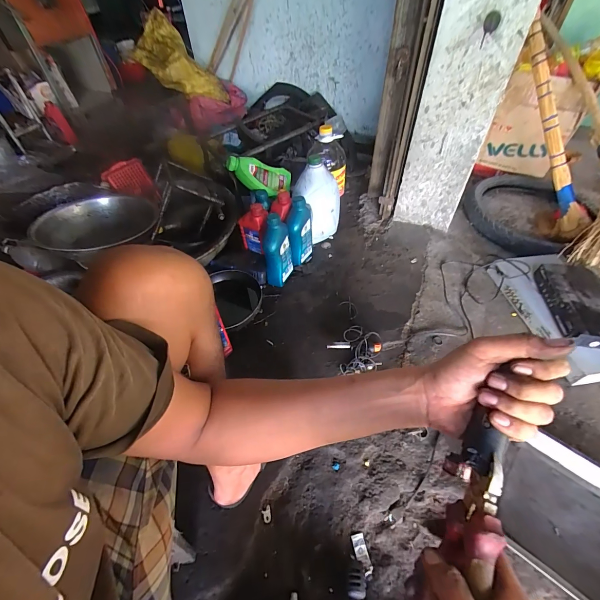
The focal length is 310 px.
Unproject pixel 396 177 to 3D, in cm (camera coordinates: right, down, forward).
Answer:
(35.5, -45.0, 113.2)

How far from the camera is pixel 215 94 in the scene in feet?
5.018

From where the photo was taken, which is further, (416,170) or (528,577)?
(416,170)

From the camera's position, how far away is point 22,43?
1.549 metres

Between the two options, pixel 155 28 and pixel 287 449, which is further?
pixel 155 28

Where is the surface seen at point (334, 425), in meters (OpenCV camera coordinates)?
(0.038, 0.140, 0.344)

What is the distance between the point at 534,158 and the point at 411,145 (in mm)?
689

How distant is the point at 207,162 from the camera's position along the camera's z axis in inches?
56.11

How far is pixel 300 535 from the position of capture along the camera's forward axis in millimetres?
625

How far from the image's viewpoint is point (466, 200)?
1.315 m

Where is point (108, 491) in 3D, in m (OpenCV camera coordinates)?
(-0.212, 0.212, 0.339)

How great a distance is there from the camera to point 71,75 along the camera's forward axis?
6.695 ft

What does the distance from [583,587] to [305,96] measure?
1907 mm

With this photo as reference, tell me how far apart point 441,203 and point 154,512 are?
1194 millimetres

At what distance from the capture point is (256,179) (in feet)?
3.398

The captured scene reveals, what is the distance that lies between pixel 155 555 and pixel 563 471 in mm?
826

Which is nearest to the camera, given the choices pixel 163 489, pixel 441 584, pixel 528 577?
pixel 441 584

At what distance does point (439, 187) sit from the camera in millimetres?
1095

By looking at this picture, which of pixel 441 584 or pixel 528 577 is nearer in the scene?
pixel 441 584

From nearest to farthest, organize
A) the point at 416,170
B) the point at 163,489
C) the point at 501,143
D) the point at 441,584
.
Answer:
the point at 441,584, the point at 163,489, the point at 416,170, the point at 501,143

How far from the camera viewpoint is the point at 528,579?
57.7 centimetres

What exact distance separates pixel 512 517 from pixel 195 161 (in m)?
1.690

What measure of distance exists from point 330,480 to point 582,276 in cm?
91.5
